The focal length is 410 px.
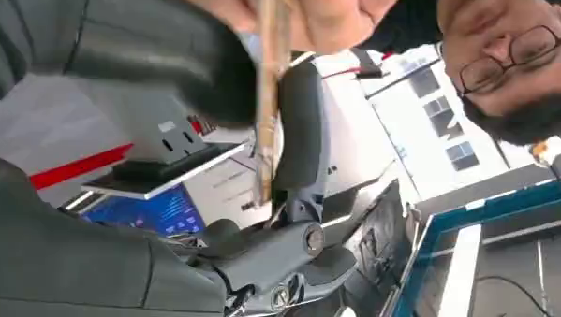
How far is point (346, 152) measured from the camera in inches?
222.27

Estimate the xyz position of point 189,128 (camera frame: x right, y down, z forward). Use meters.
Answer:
(-0.322, -0.106, 1.427)

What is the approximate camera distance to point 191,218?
7.055 meters

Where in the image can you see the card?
(272, 60)

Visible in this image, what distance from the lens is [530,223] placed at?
4.123 m

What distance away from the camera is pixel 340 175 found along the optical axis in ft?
18.934

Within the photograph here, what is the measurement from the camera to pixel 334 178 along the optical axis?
5.803 metres

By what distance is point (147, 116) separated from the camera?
4.391 ft

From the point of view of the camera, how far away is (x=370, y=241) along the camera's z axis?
3173 millimetres

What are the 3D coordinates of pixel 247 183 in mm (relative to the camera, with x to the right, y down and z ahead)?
(-521, 398, 6416)

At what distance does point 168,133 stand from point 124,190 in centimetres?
25.2

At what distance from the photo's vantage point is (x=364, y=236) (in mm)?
3090
